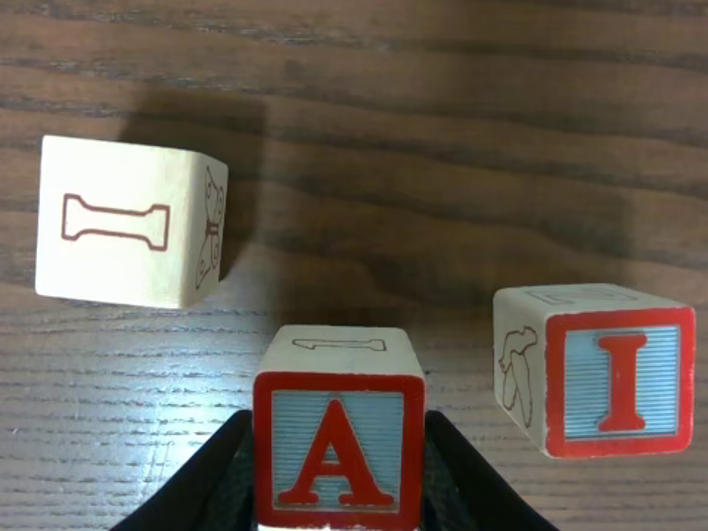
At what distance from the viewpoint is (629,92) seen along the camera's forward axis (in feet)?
0.388

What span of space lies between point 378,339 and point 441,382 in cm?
3.5

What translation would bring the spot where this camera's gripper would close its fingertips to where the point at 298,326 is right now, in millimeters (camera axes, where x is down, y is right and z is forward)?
(-20, -8, 13)

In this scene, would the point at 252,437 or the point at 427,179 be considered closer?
the point at 252,437

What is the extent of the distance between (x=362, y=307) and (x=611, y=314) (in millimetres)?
55

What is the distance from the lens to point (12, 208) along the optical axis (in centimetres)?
11.4

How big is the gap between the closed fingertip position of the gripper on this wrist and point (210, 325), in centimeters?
4.4

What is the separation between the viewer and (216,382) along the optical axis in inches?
4.79

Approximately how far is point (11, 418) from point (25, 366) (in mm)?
15

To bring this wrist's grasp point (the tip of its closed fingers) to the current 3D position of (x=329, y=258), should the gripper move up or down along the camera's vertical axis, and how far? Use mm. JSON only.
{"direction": "up", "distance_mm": 35}

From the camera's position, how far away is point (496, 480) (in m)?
0.067

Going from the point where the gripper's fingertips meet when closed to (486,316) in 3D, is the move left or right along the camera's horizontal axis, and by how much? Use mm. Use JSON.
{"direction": "right", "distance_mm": 38}

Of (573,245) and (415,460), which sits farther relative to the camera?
(573,245)

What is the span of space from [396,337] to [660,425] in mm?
54

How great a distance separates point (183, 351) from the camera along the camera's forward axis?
0.120 m

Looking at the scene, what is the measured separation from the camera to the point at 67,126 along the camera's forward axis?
4.45 inches

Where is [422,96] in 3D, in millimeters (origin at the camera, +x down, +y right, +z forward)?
(-41, 16, 116)

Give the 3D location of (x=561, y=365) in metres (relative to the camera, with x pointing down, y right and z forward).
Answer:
(0.019, 0.040, 0.094)

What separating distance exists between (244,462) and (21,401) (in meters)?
0.080

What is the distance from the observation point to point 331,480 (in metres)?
0.078

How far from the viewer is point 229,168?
116 millimetres

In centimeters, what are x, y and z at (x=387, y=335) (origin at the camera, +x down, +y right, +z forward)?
(1.5, 0.7, 10.3)

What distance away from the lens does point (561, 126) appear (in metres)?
0.119

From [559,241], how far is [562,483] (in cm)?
6.5

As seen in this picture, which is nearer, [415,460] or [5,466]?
[415,460]
